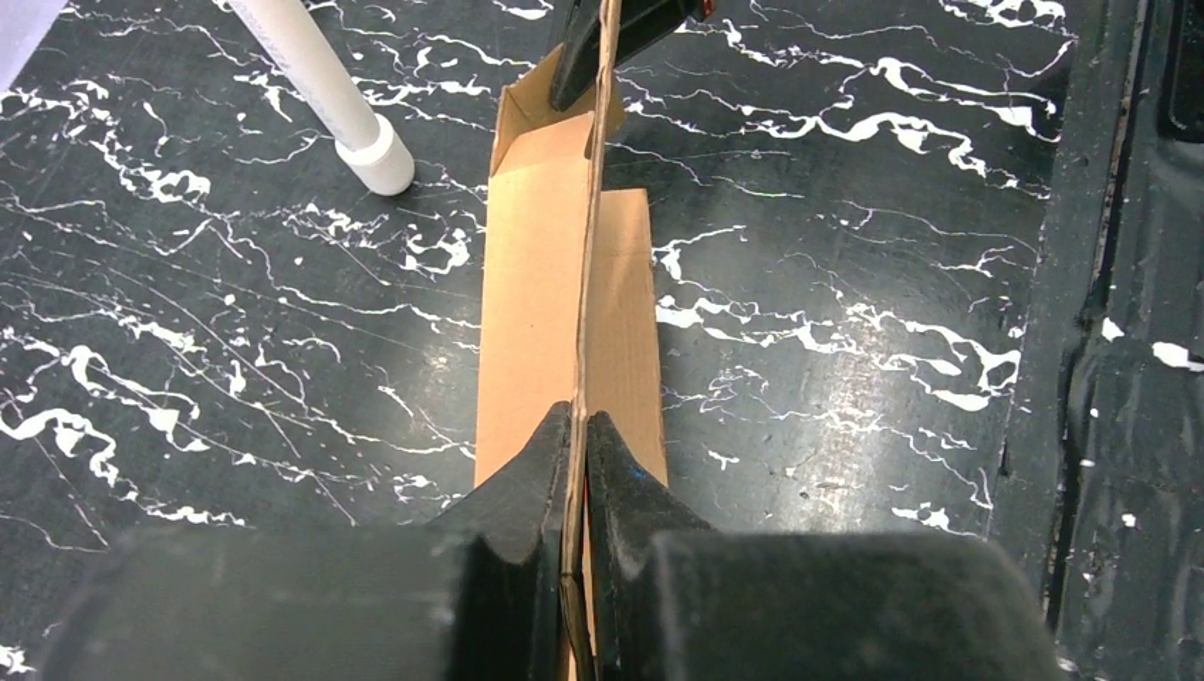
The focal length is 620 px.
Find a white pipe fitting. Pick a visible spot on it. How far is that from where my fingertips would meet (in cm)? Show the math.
Where the fingertips would meet: at (580, 419), depth ≈ 14.9 cm
White pipe fitting: at (369, 148), depth ≈ 33.8 cm
Forward = object depth - fingertip depth = 33.8 - 14.9 = 18.9 cm
Right of the fingertips ≈ -12.0 cm
Down from the fingertips ≈ -12.8 cm
Distance = √(forward² + right² + down²) = √(18.9² + (-12.0)² + (-12.8)²) = 25.8 cm
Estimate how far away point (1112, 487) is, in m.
0.300
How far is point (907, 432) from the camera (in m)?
0.315
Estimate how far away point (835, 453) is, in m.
0.316
